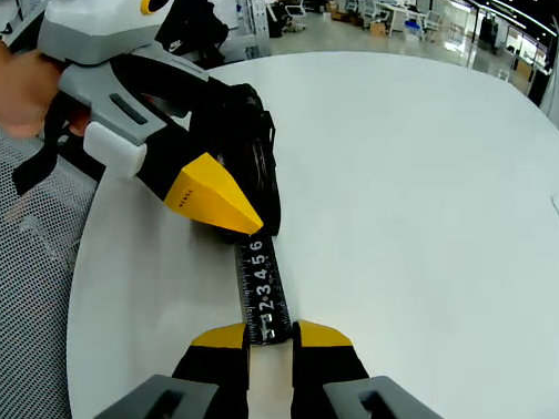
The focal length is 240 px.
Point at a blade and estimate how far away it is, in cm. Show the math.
Location: (260, 290)
Edges: (242, 293), (282, 286)
Size in pixels = √((282 − 242)² + (293 − 286)²) = 41 px
True size ≈ 2.1 cm
Depth = focal length × true size ÷ size in pixels = 240 × 2.1 ÷ 41 = 12.3 cm
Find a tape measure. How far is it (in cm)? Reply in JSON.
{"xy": [253, 145], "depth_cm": 13.8}
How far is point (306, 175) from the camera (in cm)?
18.7
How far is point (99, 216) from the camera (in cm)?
19.1
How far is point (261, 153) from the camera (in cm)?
14.0
